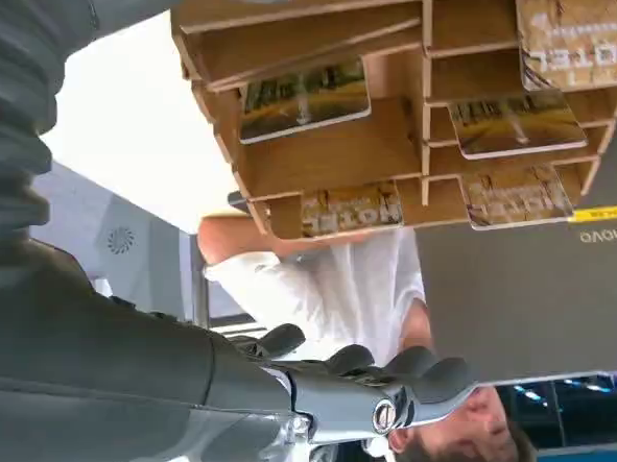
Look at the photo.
The depth of the printed card at <304, 96> is 0.20 m.
The camera's distance to pixel <235, 78> comes out to 0.21 m.
Of pixel <568, 310> and pixel <335, 105>, the one nearer the lens is pixel <335, 105>.
Pixel <188, 34> appears at a camera distance of 0.20 m.
Pixel <540, 54> lies at roughly 0.18 m from the camera.
Seen from the camera, pixel <105, 251> lies at a depth of 1.56 m.
The 3D distance between pixel <105, 251> and the printed card at <304, 96> comes to 1.52 m.
